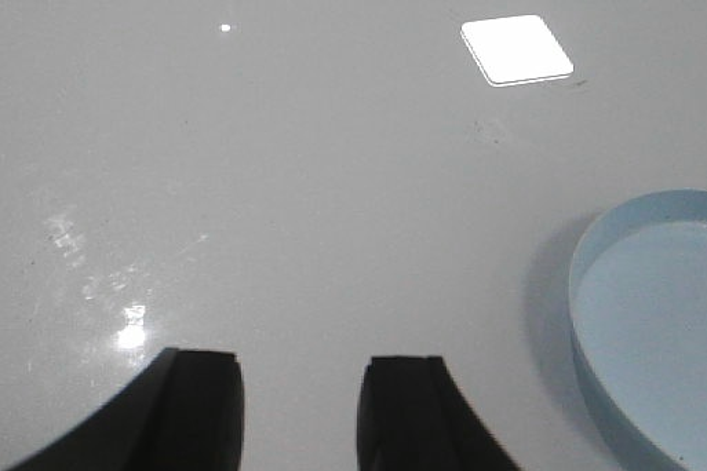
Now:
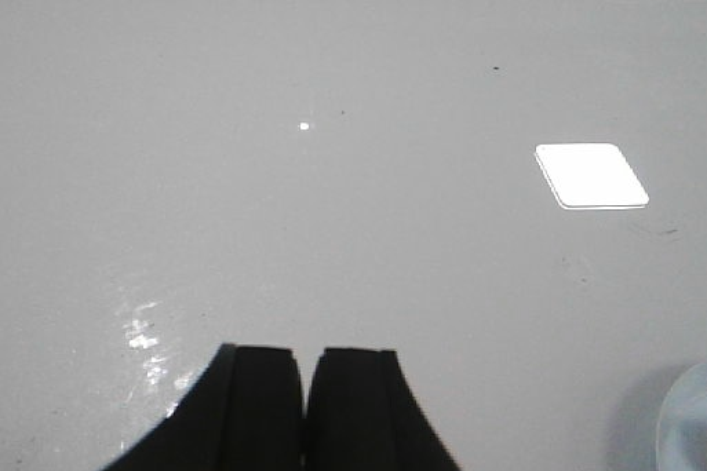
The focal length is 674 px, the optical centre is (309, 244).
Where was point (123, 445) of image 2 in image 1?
[31, 365]
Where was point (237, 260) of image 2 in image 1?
[138, 160]
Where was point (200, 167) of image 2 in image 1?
[86, 63]
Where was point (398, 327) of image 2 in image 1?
[314, 210]
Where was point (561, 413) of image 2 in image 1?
[480, 275]
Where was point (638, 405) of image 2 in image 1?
[553, 258]
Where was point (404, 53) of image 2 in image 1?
out of view
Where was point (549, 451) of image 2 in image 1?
[469, 312]
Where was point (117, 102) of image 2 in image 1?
out of view
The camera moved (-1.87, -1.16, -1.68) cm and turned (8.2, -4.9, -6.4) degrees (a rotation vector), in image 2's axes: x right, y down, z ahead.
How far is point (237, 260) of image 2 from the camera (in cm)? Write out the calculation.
Match in image 1: (138, 160)
Lens distortion: small
Without the rotation = (138, 160) rotated by (-8.2, 4.9, 6.4) degrees = (204, 243)
Disparity in x = 204 − 237 = -33 px
Pixels from centre = 204 − 309 = -105 px
Depth = (focal length × move right − pixels from centre × move ahead) ÷ disparity = (674 × (-1.87) − (-105) × (-1.68)) ÷ (-33) = (-1260.38 − 176.4) ÷ (-33) = -1436.78 ÷ (-33) = 43.5 cm
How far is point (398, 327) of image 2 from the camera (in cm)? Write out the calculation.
Match in image 1: (314, 210)
Lens distortion: small
Without the rotation = (314, 210) rotated by (-8.2, 4.9, 6.4) degrees = (370, 311)
Disparity in x = 370 − 398 = -28 px
Pixels from centre = 370 − 309 = 61 px
Depth = (focal length × move right − pixels from centre × move ahead) ÷ disparity = (674 × (-1.87) − 61 × (-1.68)) ÷ (-28) = (-1260.38 − (-102.48)) ÷ (-28) = -1157.9 ÷ (-28) = 41.4 cm
